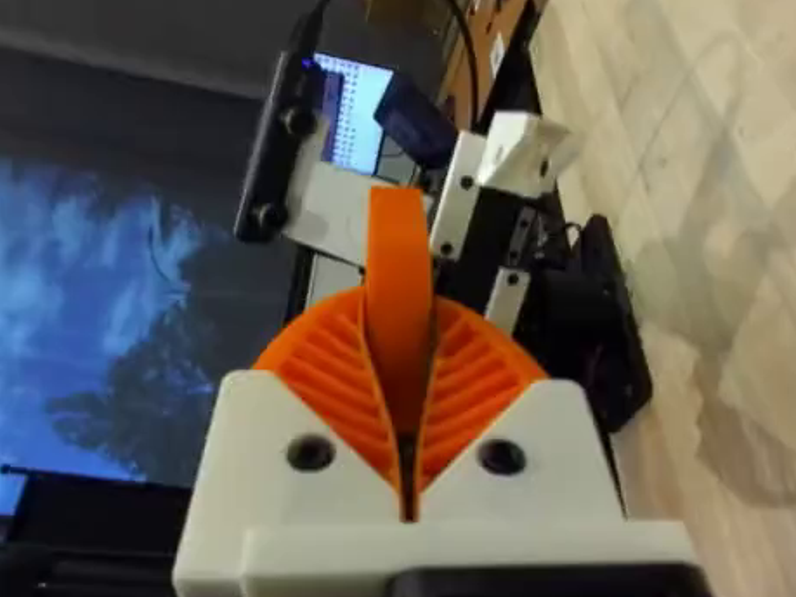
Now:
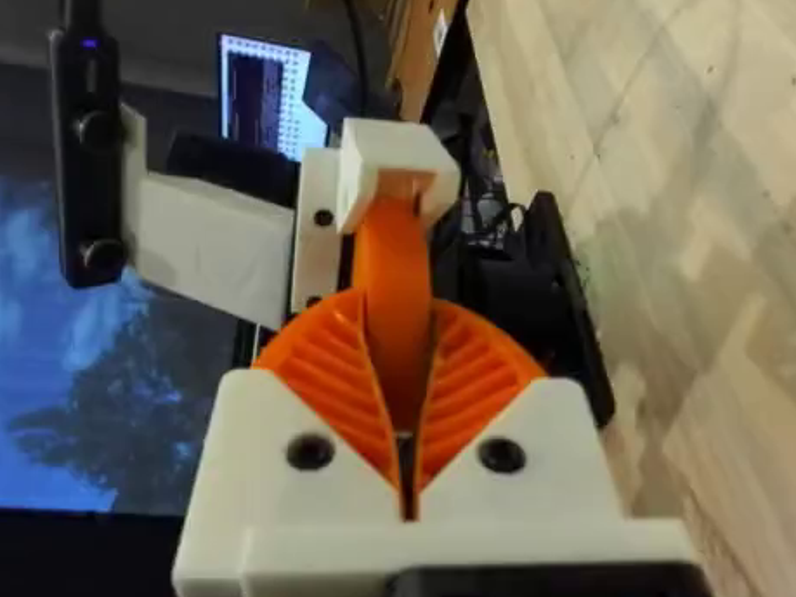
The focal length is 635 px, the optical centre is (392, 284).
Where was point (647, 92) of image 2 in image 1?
[691, 142]
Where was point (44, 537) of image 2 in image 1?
[82, 508]
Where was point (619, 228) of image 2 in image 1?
[663, 251]
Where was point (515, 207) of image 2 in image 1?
[572, 226]
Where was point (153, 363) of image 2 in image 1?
[188, 354]
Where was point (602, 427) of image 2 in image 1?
[640, 408]
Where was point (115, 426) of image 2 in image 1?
[147, 410]
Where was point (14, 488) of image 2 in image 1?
[50, 463]
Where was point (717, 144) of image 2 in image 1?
[745, 189]
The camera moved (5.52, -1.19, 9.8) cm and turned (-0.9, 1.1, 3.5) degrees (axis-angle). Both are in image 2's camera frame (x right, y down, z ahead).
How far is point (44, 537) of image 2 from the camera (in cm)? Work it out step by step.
Match in image 1: (82, 508)
Lens distortion: small
Corrected for the turn = (82, 508) rotated by (0.9, -1.1, -3.5) degrees = (83, 518)
Shift in x = 83 - 44 = 39 px
Pixels from centre = 83 - 392 = -309 px
Depth = (focal length * move right - pixels from centre * move ahead) / shift = (635 * 5.52 - (-309) * 9.8) / 39 = (3505.2 - (-3028.2)) / 39 = 6533.4 / 39 = 167.5 cm
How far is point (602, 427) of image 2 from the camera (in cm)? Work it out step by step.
Match in image 1: (640, 408)
Lens distortion: small
Corrected for the turn = (640, 408) rotated by (0.9, -1.1, -3.5) degrees = (632, 382)
Shift in y = 382 - 427 = -45 px
Pixels from centre = 382 - 284 = 98 px
Depth = (focal length * move down - pixels from centre * move ahead) / shift = (635 * (-1.19) - 98 * 9.8) / (-45) = (-755.65 - 960.4) / (-45) = -1716.05 / (-45) = 38.1 cm
